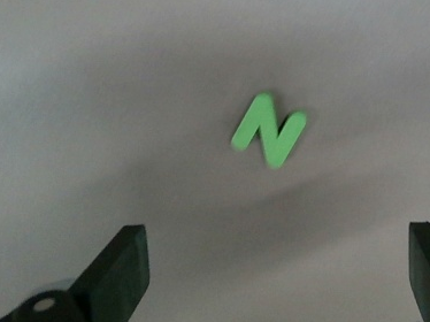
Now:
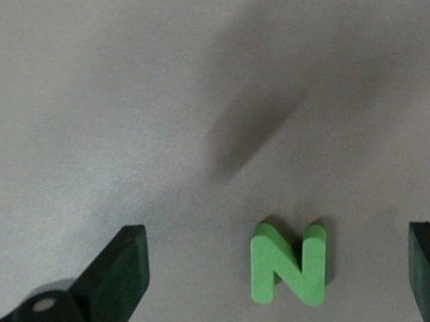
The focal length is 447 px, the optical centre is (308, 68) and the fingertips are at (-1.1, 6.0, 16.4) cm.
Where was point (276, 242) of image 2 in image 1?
[272, 106]
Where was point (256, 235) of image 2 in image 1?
[261, 93]
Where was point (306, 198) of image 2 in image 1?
[306, 86]
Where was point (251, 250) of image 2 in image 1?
[252, 102]
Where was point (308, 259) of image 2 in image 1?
[288, 128]
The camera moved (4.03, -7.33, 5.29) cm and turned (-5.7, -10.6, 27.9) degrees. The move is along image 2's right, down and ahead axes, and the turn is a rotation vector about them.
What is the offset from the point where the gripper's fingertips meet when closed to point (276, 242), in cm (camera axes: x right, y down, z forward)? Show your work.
Same point in image 1: (272, 106)
Lens distortion: small
Without the rotation = (272, 106) rotated by (5.7, 10.6, -27.9) degrees = (363, 56)
Disparity in y = 56 - 242 = -186 px
Pixels from centre = 56 - 68 = -12 px
Depth = (focal length * move down - pixels from centre * move ahead) / disparity = (447 * (-7.33) - (-12) * 5.29) / (-186) = (-3276.51 - (-63.48)) / (-186) = -3213.03 / (-186) = 17.3 cm
Right of the camera = (x - centre x) * depth / focal length = (276 - 308) * 17.3 / 447 = -1.2 cm
Down from the camera = (y - centre y) * depth / focal length = (242 - 68) * 17.3 / 447 = 6.7 cm
From the fingertips = (right, down, depth) - fingertips = (-1.2, 6.7, 17.3) - (-1.1, 6.0, 16.4) = (-0.1, 0.7, 0.9) cm
Would closing now pinch that exact spot? maybe
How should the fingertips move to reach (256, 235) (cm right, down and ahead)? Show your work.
Same point in image 1: (261, 93)
Lens distortion: small
Without the rotation = (261, 93) rotated by (5.7, 10.6, -27.9) degrees = (347, 49)
Disparity in y = 49 - 235 = -186 px
Pixels from centre = 49 - 68 = -19 px
Depth = (focal length * move down - pixels from centre * move ahead) / disparity = (447 * (-7.33) - (-19) * 5.29) / (-186) = (-3276.51 - (-100.51)) / (-186) = -3176 / (-186) = 17.1 cm
Right of the camera = (x - centre x) * depth / focal length = (256 - 308) * 17.1 / 447 = -2.0 cm
Down from the camera = (y - centre y) * depth / focal length = (235 - 68) * 17.1 / 447 = 6.4 cm
From the fingertips = (right, down, depth) - fingertips = (-2.0, 6.4, 17.1) - (-1.1, 6.0, 16.4) = (-0.9, 0.4, 0.7) cm
Would closing now pinch that exact spot? maybe
